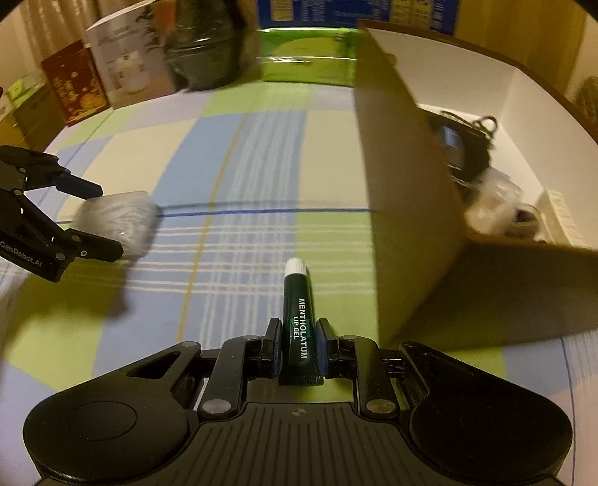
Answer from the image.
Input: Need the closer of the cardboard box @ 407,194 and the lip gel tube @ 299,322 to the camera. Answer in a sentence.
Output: Checking the cardboard box @ 407,194 against the lip gel tube @ 299,322, the one with less depth is the cardboard box.
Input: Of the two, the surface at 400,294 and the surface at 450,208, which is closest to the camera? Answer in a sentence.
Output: Of the two, the surface at 400,294 and the surface at 450,208, the one nearest the camera is the surface at 450,208.
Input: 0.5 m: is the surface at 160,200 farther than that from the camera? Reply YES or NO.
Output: NO
